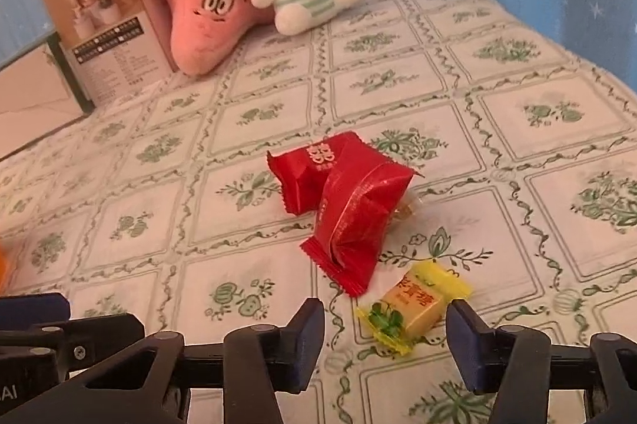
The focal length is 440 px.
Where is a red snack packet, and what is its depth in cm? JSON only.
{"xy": [362, 221], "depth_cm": 19.8}
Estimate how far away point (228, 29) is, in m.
0.45
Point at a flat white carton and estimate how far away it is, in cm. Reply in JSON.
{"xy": [15, 115], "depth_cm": 44.8}
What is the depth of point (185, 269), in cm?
23.8
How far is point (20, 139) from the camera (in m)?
0.47
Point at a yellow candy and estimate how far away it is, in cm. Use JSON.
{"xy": [412, 307], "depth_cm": 17.7}
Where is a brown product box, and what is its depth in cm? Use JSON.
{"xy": [103, 33], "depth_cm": 43.5}
